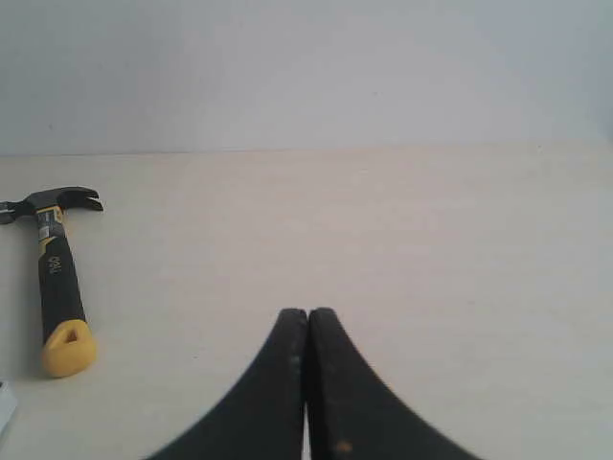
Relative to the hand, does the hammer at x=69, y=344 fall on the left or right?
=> left
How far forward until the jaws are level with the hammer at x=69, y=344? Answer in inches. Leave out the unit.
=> 7
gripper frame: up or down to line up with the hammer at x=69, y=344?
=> down
